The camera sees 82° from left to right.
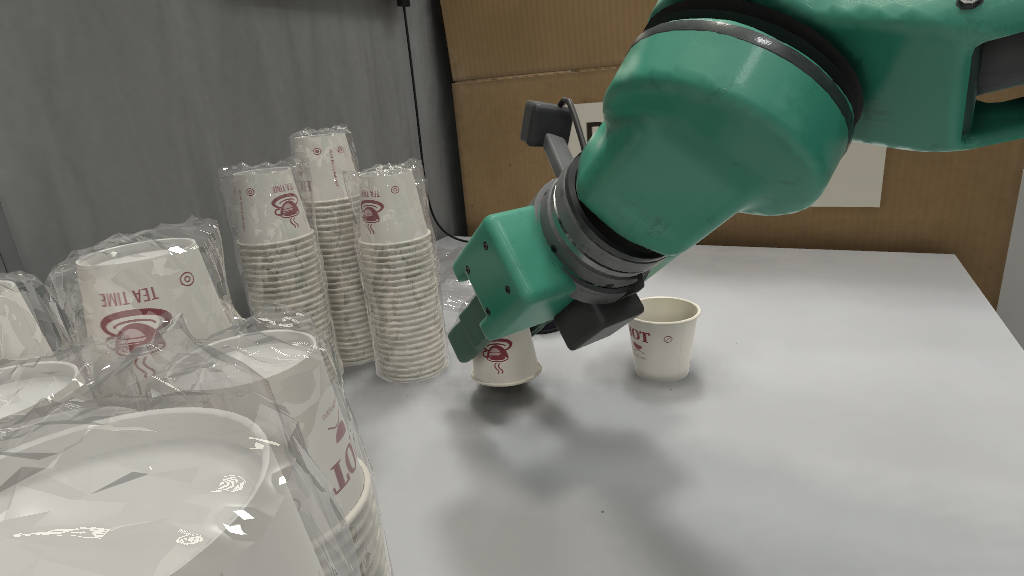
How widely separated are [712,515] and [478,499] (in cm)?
11.5

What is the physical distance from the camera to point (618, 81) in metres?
0.200

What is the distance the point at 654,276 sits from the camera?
624 mm

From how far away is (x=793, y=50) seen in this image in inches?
6.83

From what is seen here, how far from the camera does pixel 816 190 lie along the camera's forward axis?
0.636 feet

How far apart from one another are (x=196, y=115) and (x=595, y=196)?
43.1 centimetres

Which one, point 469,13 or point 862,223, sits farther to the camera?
point 469,13

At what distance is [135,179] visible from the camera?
0.475m

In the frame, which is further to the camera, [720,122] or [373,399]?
[373,399]

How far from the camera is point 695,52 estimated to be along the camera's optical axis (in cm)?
18.0

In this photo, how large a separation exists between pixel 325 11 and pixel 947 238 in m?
0.712

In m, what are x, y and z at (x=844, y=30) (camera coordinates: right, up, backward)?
(0.097, 0.075, -0.173)

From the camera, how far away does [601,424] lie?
1.188 feet

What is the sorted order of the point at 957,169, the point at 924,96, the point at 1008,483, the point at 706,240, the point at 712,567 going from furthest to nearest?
the point at 706,240 > the point at 957,169 > the point at 1008,483 > the point at 712,567 > the point at 924,96

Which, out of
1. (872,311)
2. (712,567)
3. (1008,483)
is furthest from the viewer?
(872,311)

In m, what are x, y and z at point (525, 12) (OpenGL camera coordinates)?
(0.017, 0.345, -0.741)

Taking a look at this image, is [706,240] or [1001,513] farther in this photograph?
[706,240]

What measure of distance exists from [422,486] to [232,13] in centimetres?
47.2

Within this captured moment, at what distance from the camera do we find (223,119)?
54.3cm

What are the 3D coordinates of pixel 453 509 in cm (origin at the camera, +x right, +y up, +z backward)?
(-3.0, -11.2, -29.9)

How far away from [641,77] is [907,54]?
7.4cm

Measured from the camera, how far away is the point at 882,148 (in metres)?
0.628

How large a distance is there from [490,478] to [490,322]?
0.295 feet
